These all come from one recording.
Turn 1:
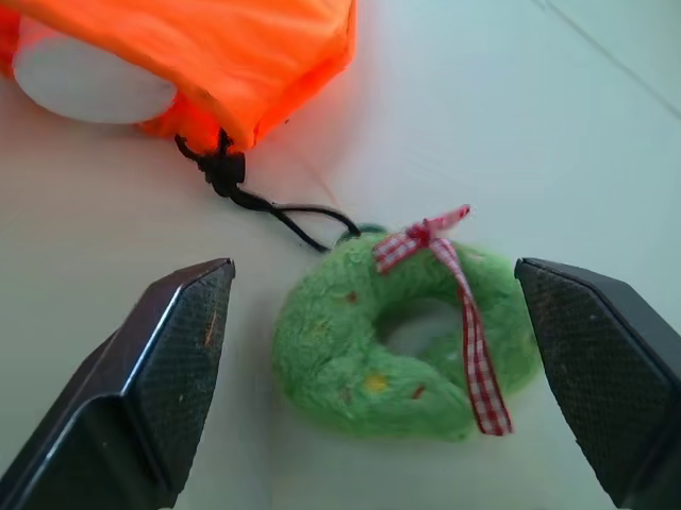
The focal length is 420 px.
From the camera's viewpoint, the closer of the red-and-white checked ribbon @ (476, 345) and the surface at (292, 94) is the red-and-white checked ribbon @ (476, 345).
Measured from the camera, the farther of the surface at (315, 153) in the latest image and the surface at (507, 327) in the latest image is the surface at (315, 153) in the latest image.
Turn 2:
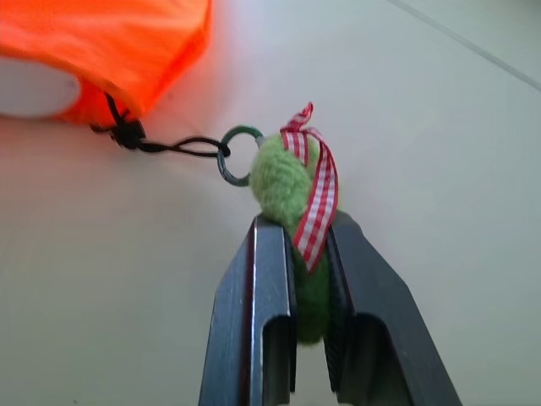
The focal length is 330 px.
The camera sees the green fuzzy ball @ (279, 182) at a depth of 8 centimeters.
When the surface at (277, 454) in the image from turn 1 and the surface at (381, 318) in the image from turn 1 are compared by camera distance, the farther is the surface at (381, 318) in the image from turn 1.
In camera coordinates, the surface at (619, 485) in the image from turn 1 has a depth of 6 centimeters.
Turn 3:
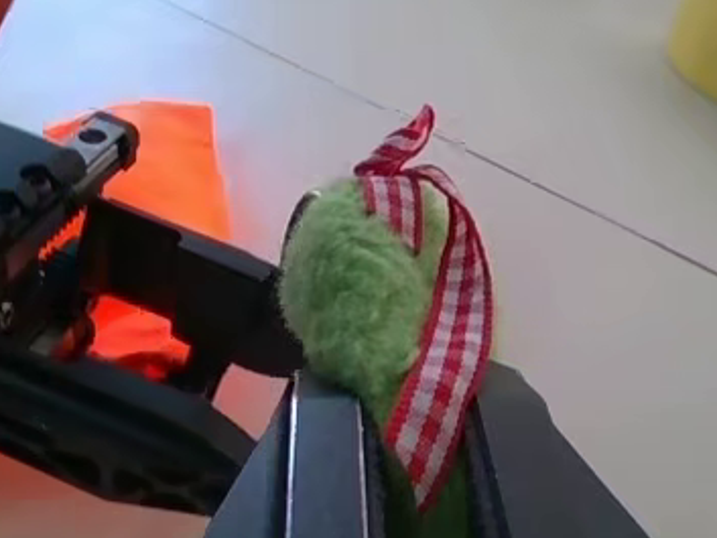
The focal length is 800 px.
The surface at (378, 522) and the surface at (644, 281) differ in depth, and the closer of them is the surface at (378, 522).
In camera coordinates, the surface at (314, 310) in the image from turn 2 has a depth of 7 centimeters.
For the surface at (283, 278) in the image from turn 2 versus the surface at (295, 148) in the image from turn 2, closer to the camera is the surface at (283, 278) in the image from turn 2.
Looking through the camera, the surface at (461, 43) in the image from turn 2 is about 26 centimeters away.
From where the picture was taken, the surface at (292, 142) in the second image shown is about 9 centimeters away.
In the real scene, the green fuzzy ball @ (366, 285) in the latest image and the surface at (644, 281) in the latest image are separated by 26 centimeters, point to point.
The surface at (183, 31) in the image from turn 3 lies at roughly 50 centimeters from the camera.
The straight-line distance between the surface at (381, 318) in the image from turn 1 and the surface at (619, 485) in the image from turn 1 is 7 centimeters.
